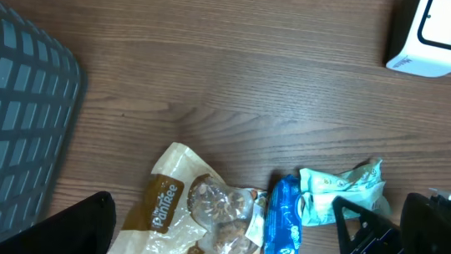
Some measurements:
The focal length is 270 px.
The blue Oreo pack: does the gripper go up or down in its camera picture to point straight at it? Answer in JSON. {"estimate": "down"}
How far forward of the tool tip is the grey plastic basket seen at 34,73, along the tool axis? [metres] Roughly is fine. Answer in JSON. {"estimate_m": 0.19}
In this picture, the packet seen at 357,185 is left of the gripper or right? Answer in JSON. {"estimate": "right"}
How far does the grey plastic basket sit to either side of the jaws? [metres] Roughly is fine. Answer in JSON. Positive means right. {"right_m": -0.22}
